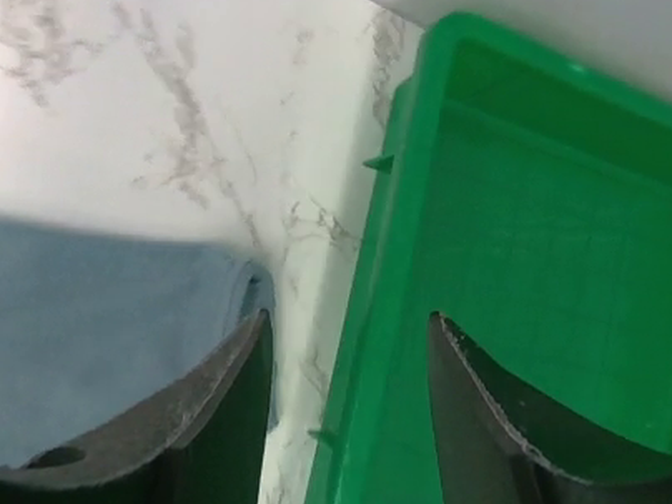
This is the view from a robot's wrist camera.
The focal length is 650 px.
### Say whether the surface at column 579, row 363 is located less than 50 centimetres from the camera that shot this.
yes

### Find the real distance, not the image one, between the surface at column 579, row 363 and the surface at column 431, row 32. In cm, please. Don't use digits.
twenty centimetres

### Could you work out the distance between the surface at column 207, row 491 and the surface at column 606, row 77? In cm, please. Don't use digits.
twenty-seven centimetres

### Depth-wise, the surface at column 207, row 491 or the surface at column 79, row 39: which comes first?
the surface at column 207, row 491

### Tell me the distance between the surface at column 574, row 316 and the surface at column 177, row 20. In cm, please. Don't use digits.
twenty-five centimetres

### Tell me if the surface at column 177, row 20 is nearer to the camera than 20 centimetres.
no

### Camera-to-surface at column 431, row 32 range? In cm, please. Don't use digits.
twenty-six centimetres

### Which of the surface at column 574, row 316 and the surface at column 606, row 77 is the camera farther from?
the surface at column 574, row 316

